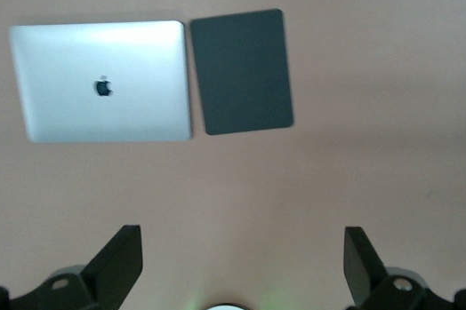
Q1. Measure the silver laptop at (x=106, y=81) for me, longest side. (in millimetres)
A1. 308 millimetres.

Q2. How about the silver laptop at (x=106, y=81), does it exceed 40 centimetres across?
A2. No.

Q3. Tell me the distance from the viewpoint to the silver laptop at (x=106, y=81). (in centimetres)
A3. 60.9 centimetres.

